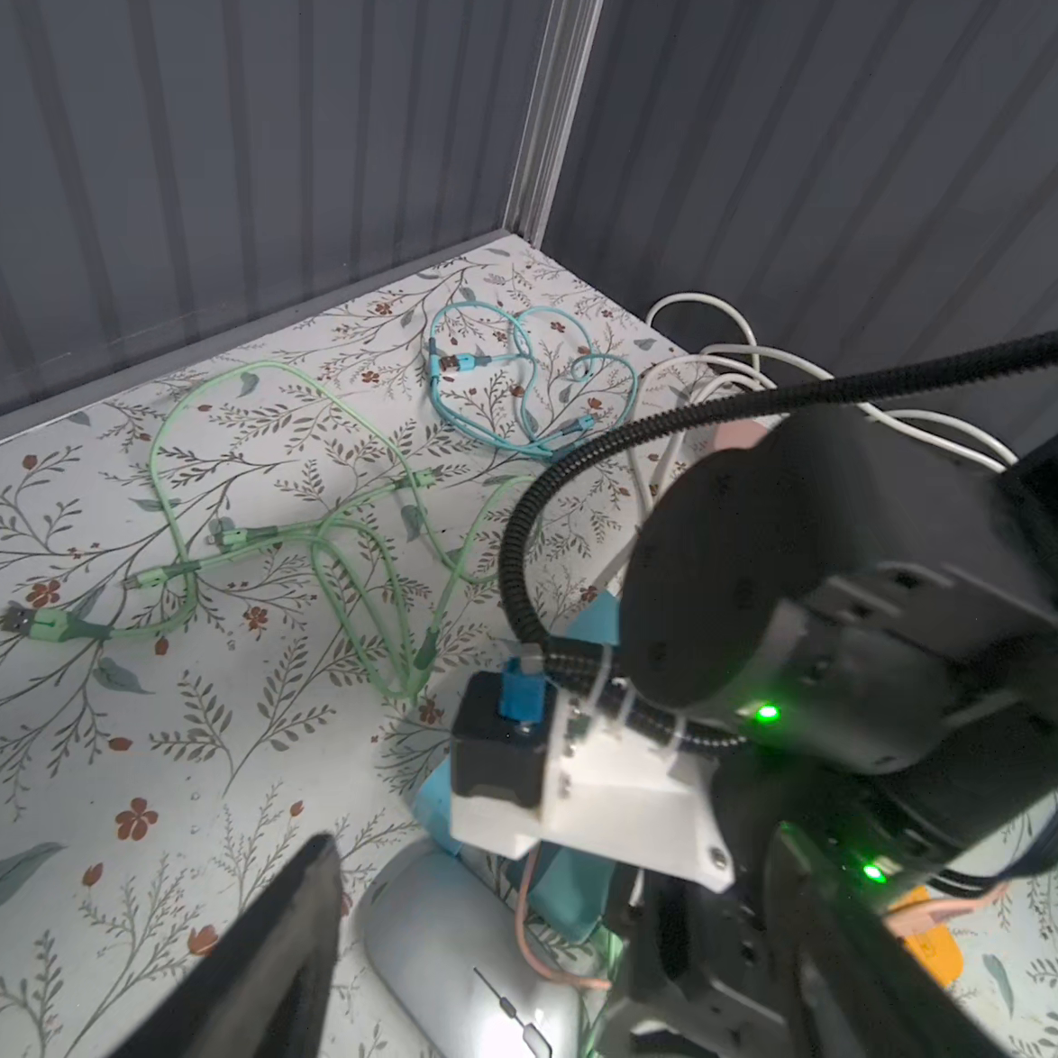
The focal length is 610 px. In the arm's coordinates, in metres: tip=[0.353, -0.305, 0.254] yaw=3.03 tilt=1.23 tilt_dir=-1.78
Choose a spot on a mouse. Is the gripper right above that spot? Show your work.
Mouse: pixel (462, 952)
Going straight down, the gripper lands at: (415, 1022)
Offset right in the image ~ 0.016 m
Offset up in the image ~ 0.022 m
Image right, in the arm's axes = (cos(yaw), sin(yaw)) = (cos(3.03), sin(3.03)) = (-0.994, 0.111)
Image up, in the arm's axes = (-sin(yaw), cos(yaw)) = (-0.111, -0.994)
Move = offset right * image right + offset up * image up = 0.016 * (-0.994, 0.111) + 0.022 * (-0.111, -0.994) = (-0.018, -0.020) m
New position = tip + move = (0.353, -0.305) + (-0.018, -0.020) = (0.335, -0.325) m
Distance to move = sqrt((-0.018)**2 + (-0.020)**2) = 0.027 m
Lined up (within 0.02 m)? 0.027 >= 0.02, so no
